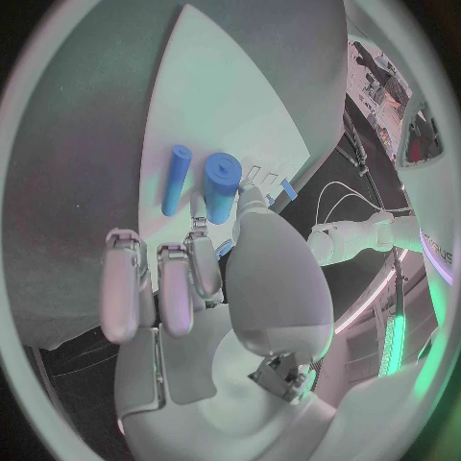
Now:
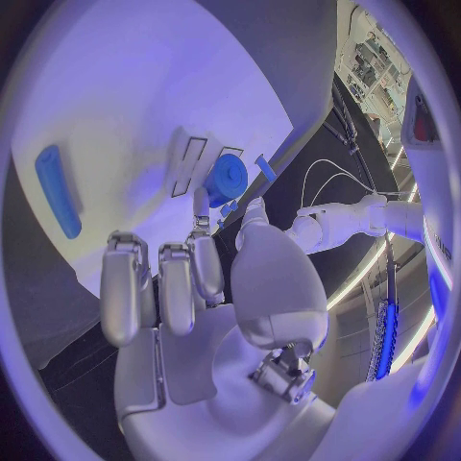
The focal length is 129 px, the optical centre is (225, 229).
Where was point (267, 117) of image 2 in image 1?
[293, 150]
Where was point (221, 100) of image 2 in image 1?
[270, 141]
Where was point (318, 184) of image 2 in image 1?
[330, 205]
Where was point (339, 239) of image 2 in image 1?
[349, 253]
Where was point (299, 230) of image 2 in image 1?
[313, 244]
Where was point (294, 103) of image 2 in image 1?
[312, 137]
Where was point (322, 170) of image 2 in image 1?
[334, 191]
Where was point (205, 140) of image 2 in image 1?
[259, 167]
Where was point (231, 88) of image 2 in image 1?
[276, 134]
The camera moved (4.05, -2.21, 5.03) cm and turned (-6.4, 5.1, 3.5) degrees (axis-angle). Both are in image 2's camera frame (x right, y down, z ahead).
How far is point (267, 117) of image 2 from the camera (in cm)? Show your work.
Match in image 1: (293, 150)
Lens distortion: too large to triangulate
Depth by eye ≈ 14.6 cm
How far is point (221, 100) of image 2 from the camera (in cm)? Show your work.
Match in image 1: (270, 141)
Lens distortion: too large to triangulate
Depth by eye ≈ 8.5 cm
